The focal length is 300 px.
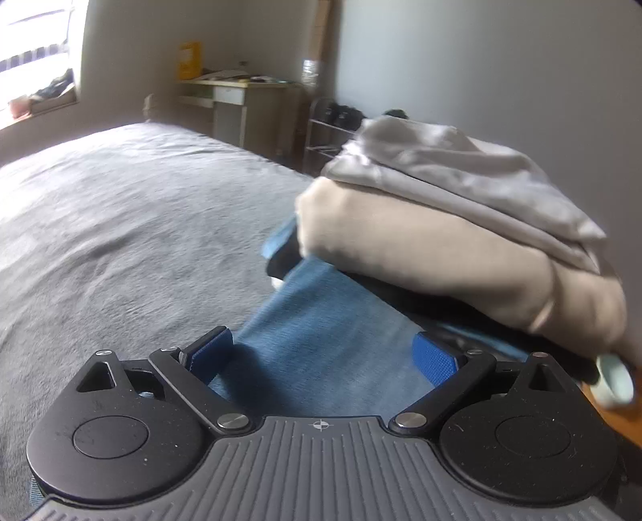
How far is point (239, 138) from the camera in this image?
149.8 cm

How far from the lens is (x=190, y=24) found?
54.81 inches

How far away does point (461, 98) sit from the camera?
1.139m

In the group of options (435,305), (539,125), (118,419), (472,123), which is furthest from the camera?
(472,123)

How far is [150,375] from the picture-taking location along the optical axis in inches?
3.16

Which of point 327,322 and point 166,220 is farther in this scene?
point 166,220

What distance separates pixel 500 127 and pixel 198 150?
1245mm

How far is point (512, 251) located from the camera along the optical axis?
15.1 centimetres

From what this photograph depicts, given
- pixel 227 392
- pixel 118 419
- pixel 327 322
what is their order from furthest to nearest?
pixel 327 322
pixel 227 392
pixel 118 419

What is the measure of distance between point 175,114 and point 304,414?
2.140 metres

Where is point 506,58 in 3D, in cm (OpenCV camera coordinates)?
(81.5, -90.8, 90.7)

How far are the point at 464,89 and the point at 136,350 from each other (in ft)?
4.923

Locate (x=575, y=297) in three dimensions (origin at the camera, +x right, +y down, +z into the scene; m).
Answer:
(0.157, 0.021, 0.136)

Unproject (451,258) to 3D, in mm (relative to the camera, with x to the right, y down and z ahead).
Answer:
(74, -3, 161)

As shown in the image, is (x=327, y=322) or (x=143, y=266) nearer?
(x=327, y=322)

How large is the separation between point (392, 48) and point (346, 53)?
28.0cm

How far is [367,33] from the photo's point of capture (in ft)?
4.081

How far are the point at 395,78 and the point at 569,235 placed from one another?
1.478 m

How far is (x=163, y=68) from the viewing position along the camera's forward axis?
1465 mm

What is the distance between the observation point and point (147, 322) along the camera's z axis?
11.59 inches

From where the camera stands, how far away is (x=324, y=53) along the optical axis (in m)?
1.412

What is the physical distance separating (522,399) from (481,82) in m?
1.465
